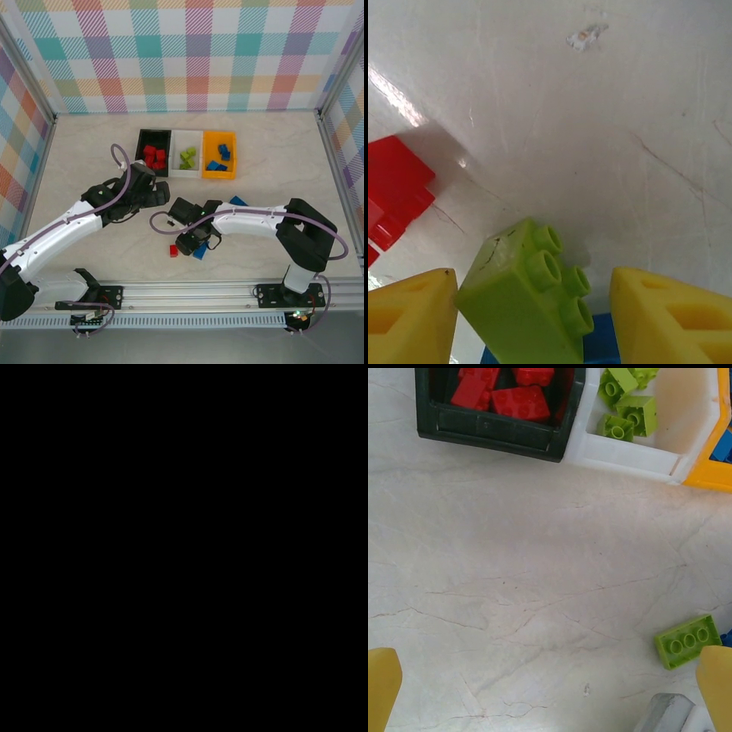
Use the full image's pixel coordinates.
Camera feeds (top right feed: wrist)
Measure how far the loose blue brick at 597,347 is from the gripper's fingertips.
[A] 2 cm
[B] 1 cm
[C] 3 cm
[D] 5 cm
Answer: C
